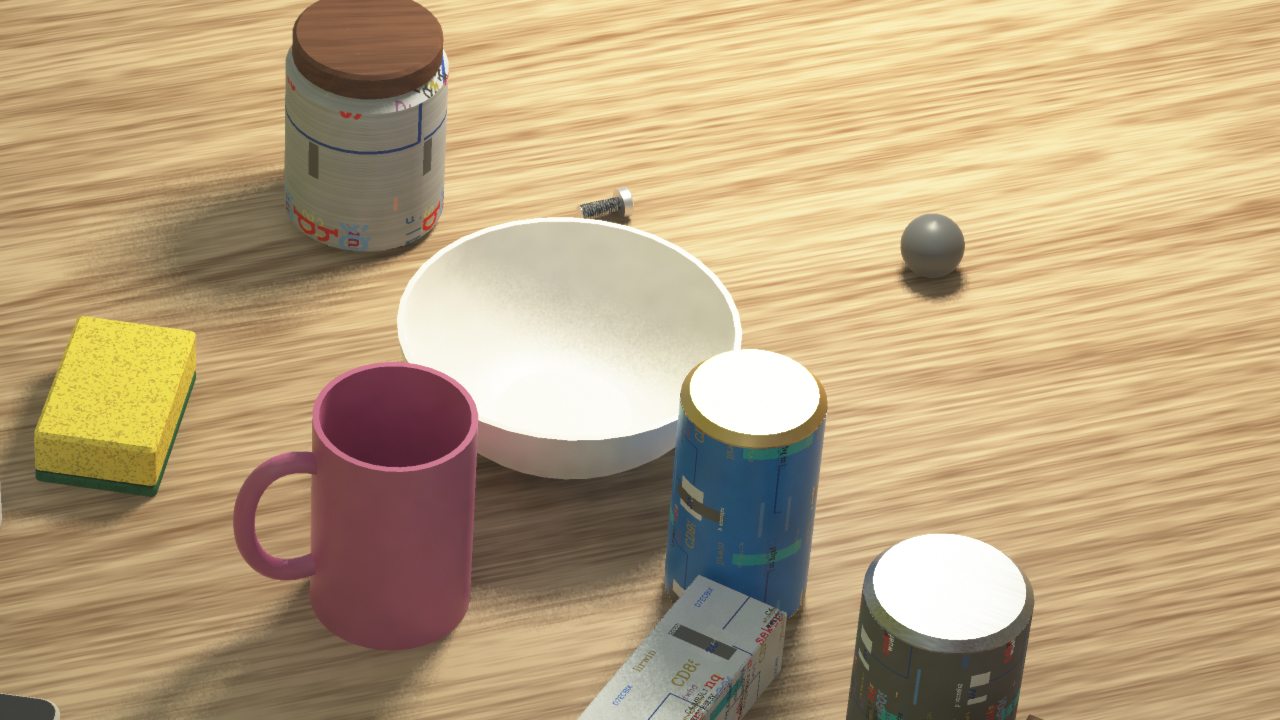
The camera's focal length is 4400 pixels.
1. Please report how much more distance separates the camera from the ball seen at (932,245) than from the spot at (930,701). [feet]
approximately 1.0 feet
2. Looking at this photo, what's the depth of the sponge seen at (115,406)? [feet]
approximately 6.8 feet
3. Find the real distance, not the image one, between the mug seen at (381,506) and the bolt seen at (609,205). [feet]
approximately 1.1 feet
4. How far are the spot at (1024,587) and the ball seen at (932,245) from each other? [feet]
approximately 1.1 feet
